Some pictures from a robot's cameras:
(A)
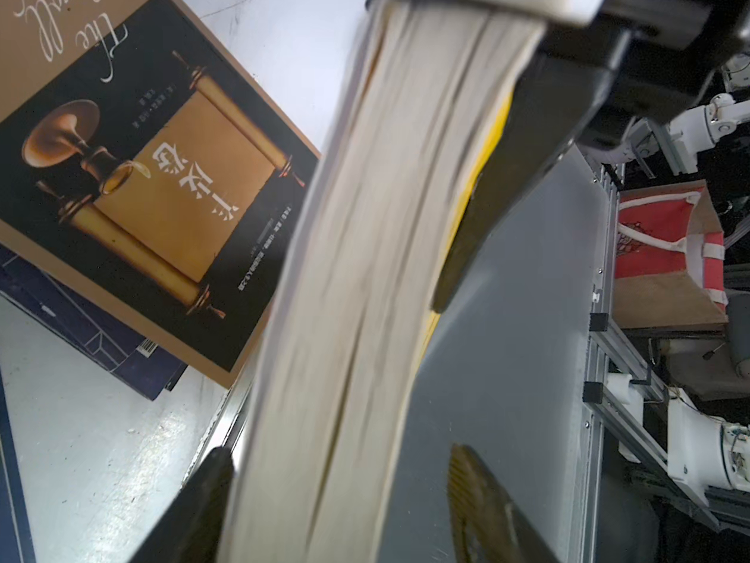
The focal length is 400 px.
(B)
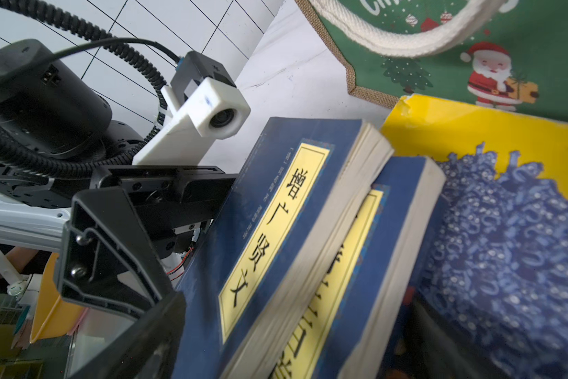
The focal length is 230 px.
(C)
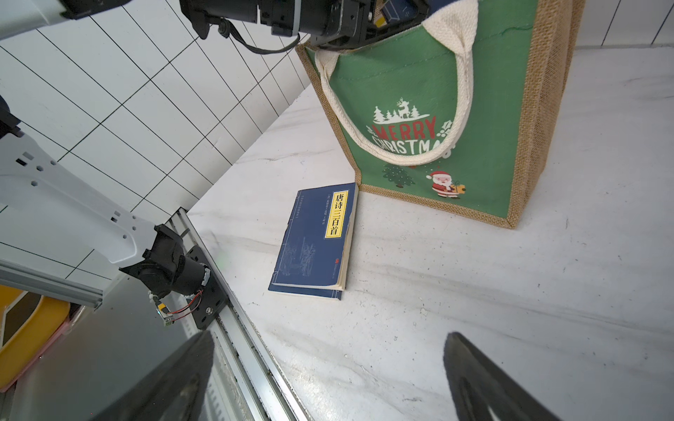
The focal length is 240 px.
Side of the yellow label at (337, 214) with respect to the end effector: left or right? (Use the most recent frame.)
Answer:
right
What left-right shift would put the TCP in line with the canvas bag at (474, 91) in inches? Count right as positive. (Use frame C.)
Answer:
+5.3
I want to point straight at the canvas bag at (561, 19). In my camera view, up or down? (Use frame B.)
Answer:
up
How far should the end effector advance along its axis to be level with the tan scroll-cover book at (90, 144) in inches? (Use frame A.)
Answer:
4.6
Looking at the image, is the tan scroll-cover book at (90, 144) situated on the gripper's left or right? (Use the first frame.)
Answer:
left
